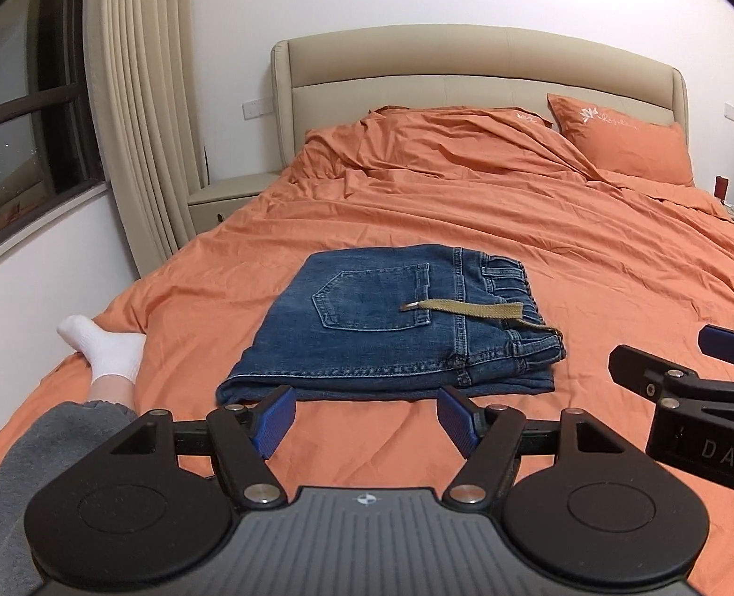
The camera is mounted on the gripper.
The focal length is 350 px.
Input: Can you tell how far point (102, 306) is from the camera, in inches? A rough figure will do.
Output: 44 inches
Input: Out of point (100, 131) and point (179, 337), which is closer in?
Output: point (179, 337)
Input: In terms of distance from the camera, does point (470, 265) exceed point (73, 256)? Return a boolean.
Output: false
